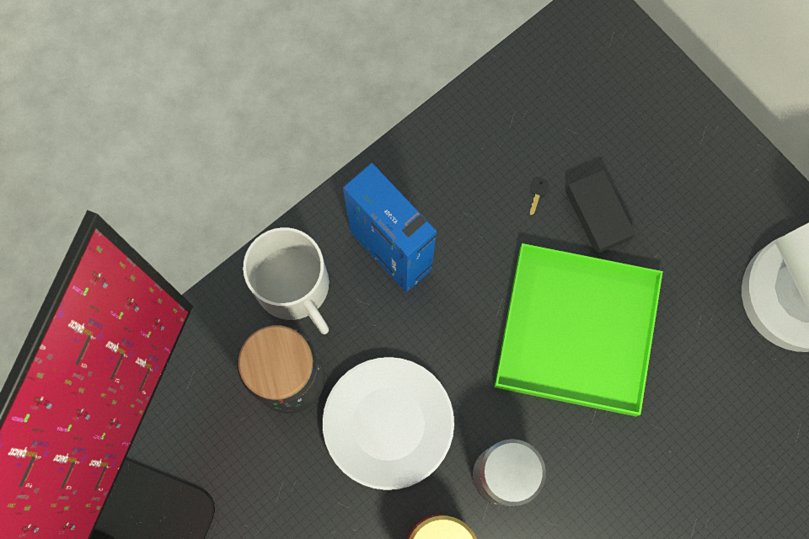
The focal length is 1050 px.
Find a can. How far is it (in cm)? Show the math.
Location: (509, 473)
Endpoints: (473, 472), (545, 472)
Span in pixels = 545 - 473 = 72 px
True span: about 7.7 cm
Distance = focal length * true span / span in pixels = 1050 * 7.7 / 72 = 112.3 cm
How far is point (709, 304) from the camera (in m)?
1.217
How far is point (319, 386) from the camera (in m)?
1.152
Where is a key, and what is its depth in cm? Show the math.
Location: (538, 192)
Endpoints: (530, 214), (541, 180)
Span in pixels = sqrt((541 - 530)^2 + (214 - 180)^2) = 36 px
True span: about 4.3 cm
Distance = focal length * true span / span in pixels = 1050 * 4.3 / 36 = 125.4 cm
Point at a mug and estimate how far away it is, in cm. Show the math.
Location: (287, 274)
Endpoints: (245, 280), (328, 280)
Span in pixels = 328 - 245 = 83 px
True span: about 9.4 cm
Distance = focal length * true span / span in pixels = 1050 * 9.4 / 83 = 118.9 cm
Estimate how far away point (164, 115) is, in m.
2.222
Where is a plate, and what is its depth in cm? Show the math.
Location: (388, 423)
Endpoints: (341, 377), (434, 469)
Span in pixels = sqrt((434 - 341)^2 + (469 - 377)^2) = 131 px
True span: about 14.5 cm
Distance = focal length * true span / span in pixels = 1050 * 14.5 / 131 = 116.2 cm
